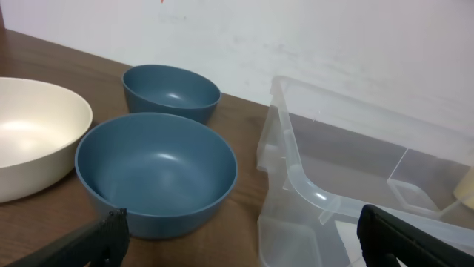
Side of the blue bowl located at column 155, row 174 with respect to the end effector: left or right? left
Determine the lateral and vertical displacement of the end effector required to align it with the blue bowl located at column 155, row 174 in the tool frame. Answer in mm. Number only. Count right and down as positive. (-109, 114)
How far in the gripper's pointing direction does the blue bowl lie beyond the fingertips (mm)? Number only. 189
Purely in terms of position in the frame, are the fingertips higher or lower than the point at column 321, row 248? higher
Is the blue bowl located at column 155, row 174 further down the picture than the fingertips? no
